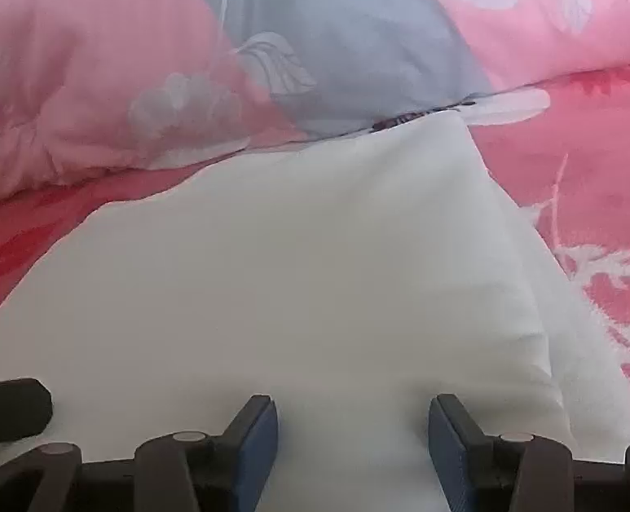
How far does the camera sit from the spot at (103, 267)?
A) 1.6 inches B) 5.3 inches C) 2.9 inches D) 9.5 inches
D)

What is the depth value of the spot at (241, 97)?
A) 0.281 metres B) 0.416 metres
B)

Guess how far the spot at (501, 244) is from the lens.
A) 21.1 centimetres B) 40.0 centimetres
A)

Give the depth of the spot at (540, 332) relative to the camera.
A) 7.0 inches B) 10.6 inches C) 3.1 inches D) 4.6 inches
A)

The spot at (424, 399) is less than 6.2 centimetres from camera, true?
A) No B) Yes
A)

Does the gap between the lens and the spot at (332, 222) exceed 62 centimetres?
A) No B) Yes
A)

